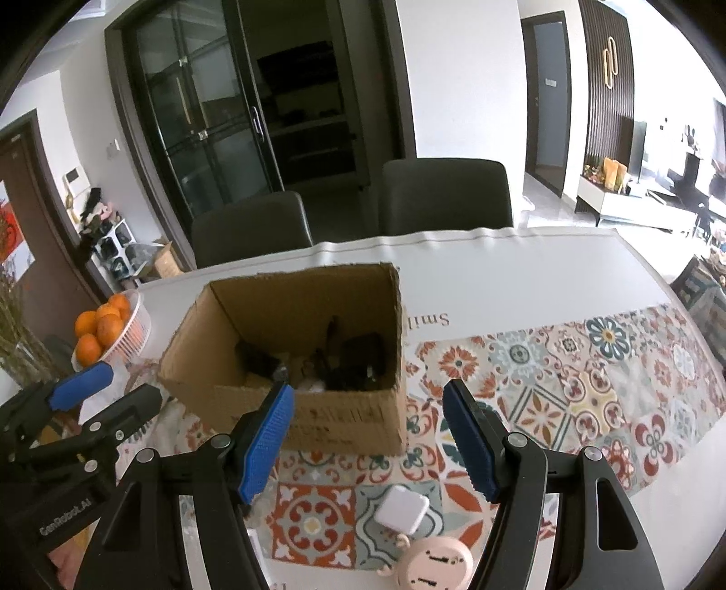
Would you say the white square charger at pixel (404, 508) lies more than 40 centimetres from where the camera is? (yes/no)

No.

Give the depth of the spot at pixel (467, 201) relative to the camera. Answer in centimeters.

68.4

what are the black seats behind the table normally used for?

they're for people to sit on at the table.

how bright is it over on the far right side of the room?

very bright, a bit washed out

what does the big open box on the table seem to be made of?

brown cardboard

Is the spot at pixel (201, 159) or is the spot at pixel (312, 426) the farther one from the camera?

spot at pixel (201, 159)

Hey, which is nearer the camera, the spot at pixel (380, 151) or the spot at pixel (324, 283)?

spot at pixel (324, 283)

